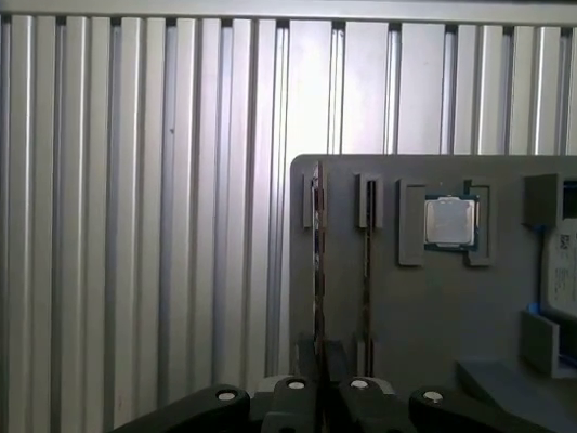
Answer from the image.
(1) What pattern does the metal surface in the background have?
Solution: Parallel ridges and grooves
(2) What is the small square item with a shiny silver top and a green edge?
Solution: It is a computer processor (CPU).
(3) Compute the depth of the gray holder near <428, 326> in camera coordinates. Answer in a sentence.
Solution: The depth of the gray holder near <428, 326> is 12 in.
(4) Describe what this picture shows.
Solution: A black robot gripper is over a gray holder with computer parts slotted into it, resting on a ribbed metal surface.
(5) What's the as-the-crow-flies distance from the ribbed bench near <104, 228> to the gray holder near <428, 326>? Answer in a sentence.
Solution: Taking depth into account, the ribbed bench near <104, 228> and the gray holder near <428, 326> are 9 in apart.
